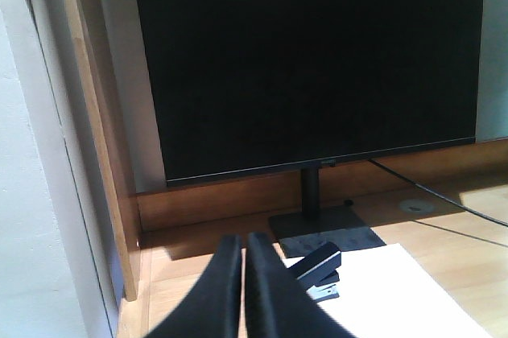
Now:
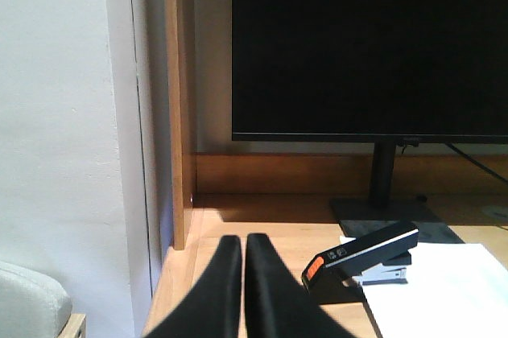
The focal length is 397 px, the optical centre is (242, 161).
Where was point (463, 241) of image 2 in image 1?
[384, 243]
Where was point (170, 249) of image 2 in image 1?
[123, 300]
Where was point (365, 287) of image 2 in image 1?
hidden
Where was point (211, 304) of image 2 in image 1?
on the gripper
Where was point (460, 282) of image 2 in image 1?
[382, 285]
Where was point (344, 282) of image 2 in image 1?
hidden
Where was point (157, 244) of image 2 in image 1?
[110, 292]
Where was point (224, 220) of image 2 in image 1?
[172, 258]
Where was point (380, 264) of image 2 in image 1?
[313, 286]
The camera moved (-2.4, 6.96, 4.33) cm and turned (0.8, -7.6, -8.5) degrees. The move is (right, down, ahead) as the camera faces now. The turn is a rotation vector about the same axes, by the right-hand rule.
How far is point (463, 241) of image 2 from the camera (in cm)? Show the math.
In image 1: (384, 243)
Lens distortion: small
With the camera's turn undone = (384, 243) rotated by (-0.8, 7.6, 8.5) degrees = (432, 279)
Parallax in y = 279 - 241 = 38 px
Pixels from centre = 279 - 161 = 118 px
Depth = (focal length * move down - pixels from centre * move ahead) / parallax = (397 * 6.96 - 118 * 4.33) / 38 = (2763.12 - 510.94) / 38 = 2252.18 / 38 = 59.3 cm
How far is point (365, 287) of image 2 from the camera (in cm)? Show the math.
In image 1: hidden, so can't triangulate
Estimated depth: about 48.0 cm
